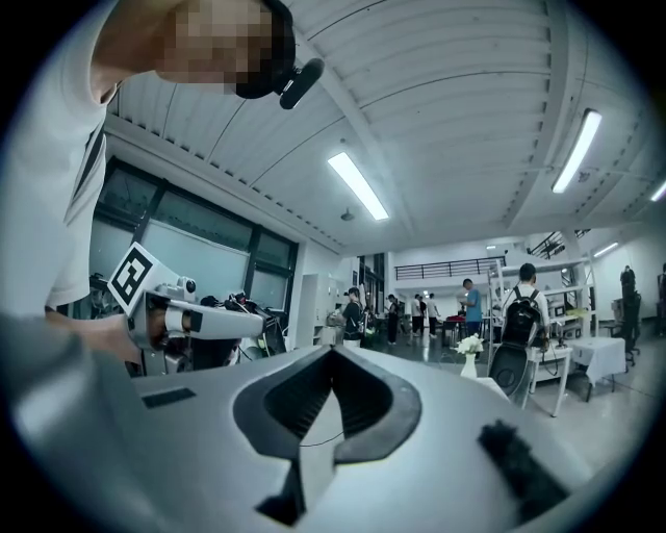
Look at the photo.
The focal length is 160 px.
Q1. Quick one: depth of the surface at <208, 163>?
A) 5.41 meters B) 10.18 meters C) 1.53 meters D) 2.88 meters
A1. C

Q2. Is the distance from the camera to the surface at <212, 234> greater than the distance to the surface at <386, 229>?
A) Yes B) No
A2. B

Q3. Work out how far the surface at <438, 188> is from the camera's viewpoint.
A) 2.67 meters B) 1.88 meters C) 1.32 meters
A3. B

